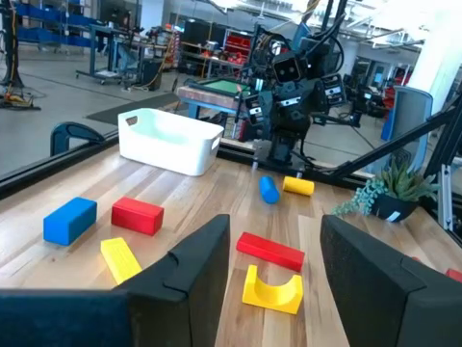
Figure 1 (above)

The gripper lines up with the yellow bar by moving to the left.
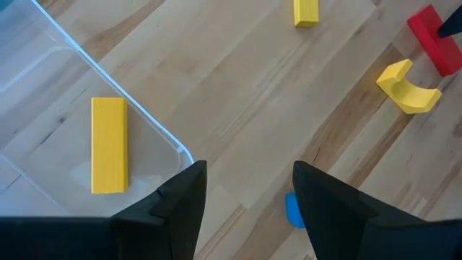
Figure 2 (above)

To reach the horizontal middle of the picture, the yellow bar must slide right.
